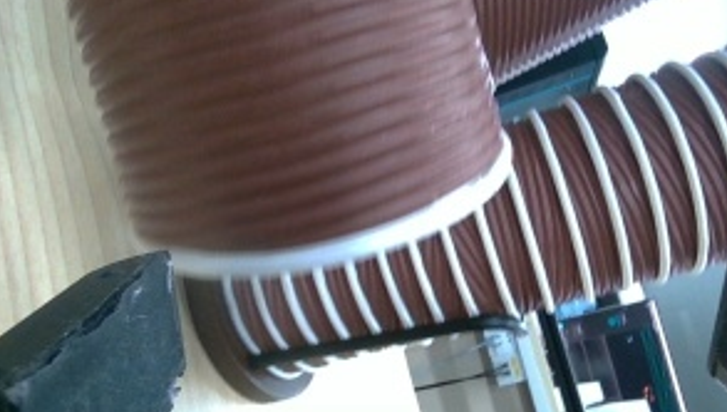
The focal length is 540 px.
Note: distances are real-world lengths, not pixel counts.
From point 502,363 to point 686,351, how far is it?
1.064 meters

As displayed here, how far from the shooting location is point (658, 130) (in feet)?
0.625

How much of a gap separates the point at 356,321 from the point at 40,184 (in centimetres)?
12.1

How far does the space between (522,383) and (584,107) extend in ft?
4.791

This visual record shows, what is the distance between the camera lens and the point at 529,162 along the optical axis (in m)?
0.205

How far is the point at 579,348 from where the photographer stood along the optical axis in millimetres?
1838

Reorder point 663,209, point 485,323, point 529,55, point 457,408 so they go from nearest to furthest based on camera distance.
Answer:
point 663,209
point 485,323
point 529,55
point 457,408

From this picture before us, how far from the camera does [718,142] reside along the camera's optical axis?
0.598ft

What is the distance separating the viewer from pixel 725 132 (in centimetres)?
17.9

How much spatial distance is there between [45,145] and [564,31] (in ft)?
0.678

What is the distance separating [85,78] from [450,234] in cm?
15.2

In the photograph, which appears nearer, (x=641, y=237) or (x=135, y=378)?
(x=135, y=378)

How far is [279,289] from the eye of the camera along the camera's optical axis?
0.226 m

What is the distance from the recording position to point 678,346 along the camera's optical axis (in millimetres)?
2081

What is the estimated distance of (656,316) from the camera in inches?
70.54

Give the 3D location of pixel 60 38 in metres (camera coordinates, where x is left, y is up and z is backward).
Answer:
(0.111, 0.062, -0.211)

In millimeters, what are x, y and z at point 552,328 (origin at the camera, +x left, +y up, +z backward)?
(-422, -274, -1164)

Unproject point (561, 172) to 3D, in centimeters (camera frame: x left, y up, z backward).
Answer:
(-7.4, 1.3, -19.8)

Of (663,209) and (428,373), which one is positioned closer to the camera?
(663,209)

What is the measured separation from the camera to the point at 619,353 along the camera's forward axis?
5.909 ft

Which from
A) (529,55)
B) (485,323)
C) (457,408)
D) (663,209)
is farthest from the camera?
(457,408)

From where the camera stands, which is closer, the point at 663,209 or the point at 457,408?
the point at 663,209

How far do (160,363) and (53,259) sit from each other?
0.116m
